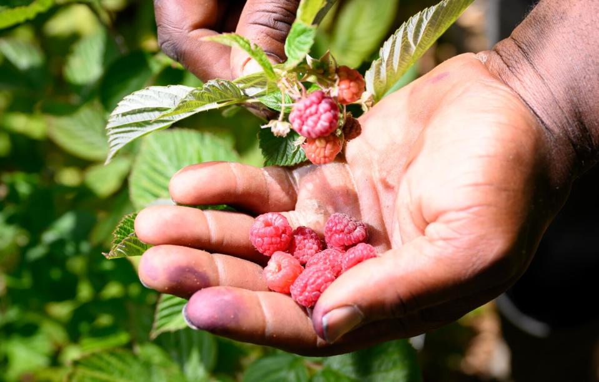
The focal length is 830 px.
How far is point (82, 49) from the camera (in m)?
0.484
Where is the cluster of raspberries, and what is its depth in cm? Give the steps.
Location: (308, 253)
Endpoints: (260, 252), (375, 249)
Size in the image = sqrt((375 - 260)^2 + (252 - 249)^2) = 115 px
Physical size: about 4.9 cm
Depth = focal length * physical size / size in the image = 830 * 4.9 / 115 = 35.4 cm
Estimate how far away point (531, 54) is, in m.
0.366
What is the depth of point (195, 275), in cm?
32.6
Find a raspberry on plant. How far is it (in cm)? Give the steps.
Location: (315, 115)
Endpoints: (292, 125), (338, 106)
Size in the image = sqrt((338 - 292)^2 + (125 - 106)^2) = 50 px
Physical size: about 1.9 cm
Depth = focal length * physical size / size in the image = 830 * 1.9 / 50 = 31.5 cm
